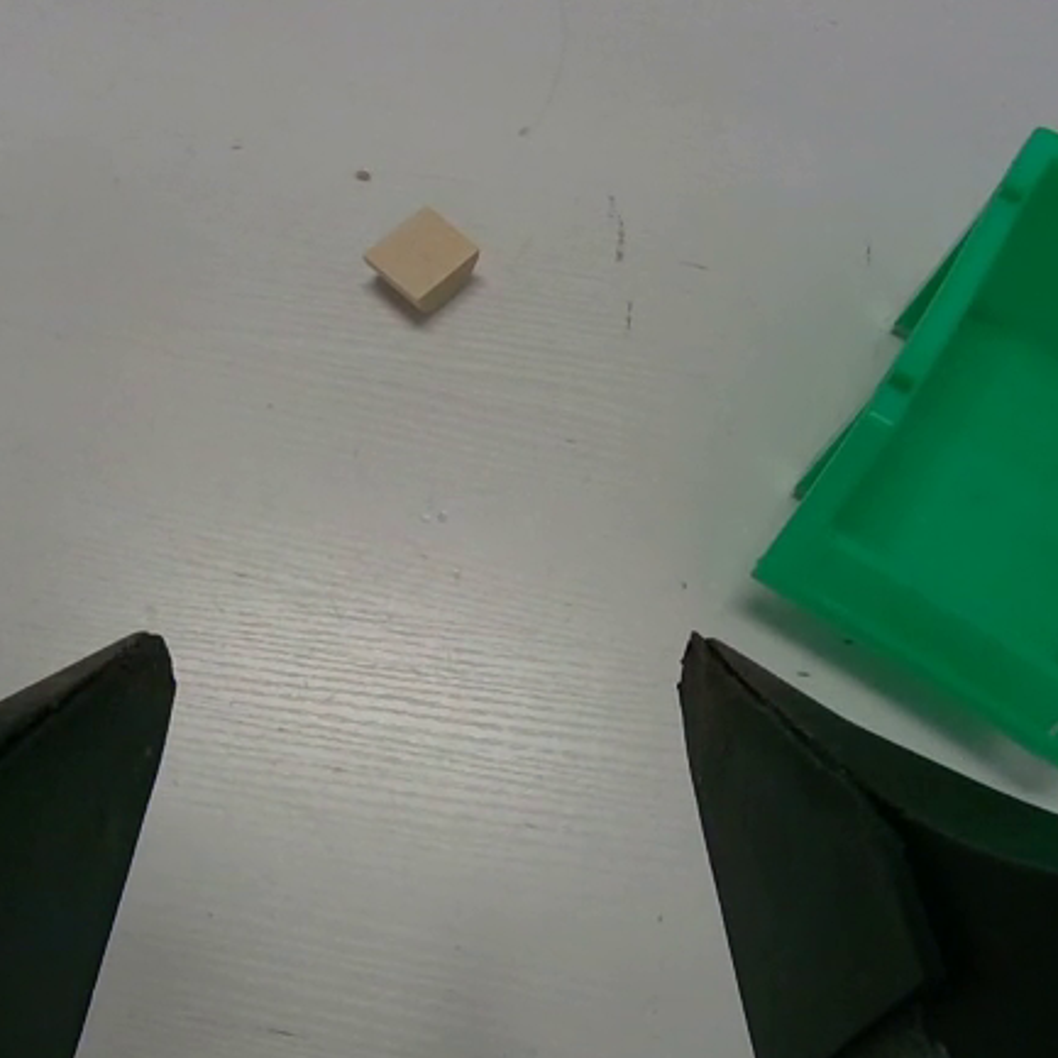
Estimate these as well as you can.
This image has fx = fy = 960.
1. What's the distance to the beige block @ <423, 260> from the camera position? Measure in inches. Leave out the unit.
14.6
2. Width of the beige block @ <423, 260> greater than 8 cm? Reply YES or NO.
NO
